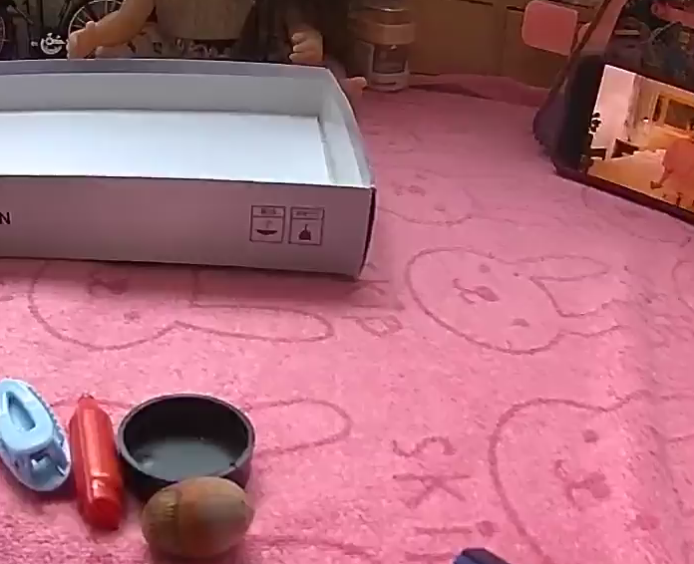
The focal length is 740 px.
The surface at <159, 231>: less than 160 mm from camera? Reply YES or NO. NO
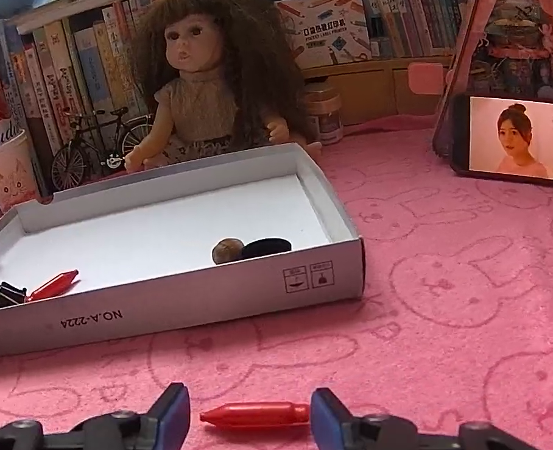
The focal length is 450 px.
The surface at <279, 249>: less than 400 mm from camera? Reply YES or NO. YES
